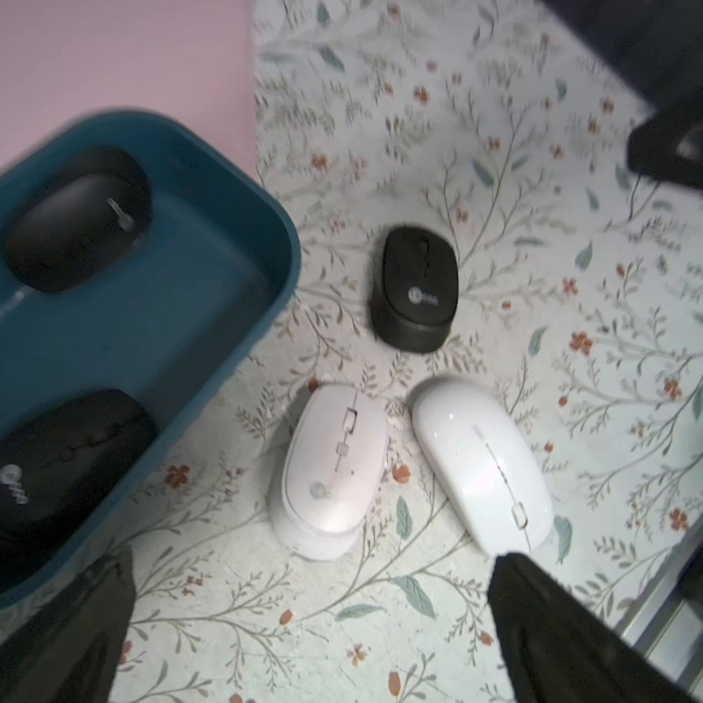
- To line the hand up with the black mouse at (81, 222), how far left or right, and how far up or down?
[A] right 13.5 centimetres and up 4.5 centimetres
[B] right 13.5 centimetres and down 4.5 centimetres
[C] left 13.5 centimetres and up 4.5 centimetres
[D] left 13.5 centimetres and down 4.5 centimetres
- C
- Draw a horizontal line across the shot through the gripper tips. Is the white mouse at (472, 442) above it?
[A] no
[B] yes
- B
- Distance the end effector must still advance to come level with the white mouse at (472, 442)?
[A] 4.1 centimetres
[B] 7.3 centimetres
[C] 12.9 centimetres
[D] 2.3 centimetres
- C
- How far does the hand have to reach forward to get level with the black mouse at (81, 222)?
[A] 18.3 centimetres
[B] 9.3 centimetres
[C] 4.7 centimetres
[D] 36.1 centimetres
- A
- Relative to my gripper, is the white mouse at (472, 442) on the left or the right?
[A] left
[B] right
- B
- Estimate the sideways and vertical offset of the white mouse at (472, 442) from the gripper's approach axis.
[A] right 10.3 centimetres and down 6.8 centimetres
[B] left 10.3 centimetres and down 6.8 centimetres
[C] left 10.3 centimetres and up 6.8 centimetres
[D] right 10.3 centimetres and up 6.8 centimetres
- A
